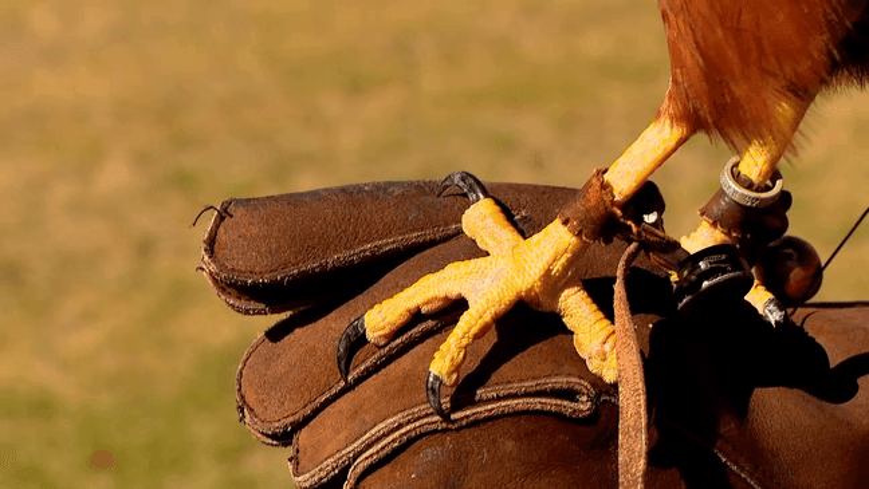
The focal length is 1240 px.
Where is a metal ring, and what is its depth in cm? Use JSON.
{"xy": [746, 193], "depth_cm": 33.2}
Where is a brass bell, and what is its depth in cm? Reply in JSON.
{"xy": [791, 271], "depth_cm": 34.7}
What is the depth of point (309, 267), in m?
0.322
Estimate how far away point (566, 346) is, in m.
0.306
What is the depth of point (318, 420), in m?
0.316
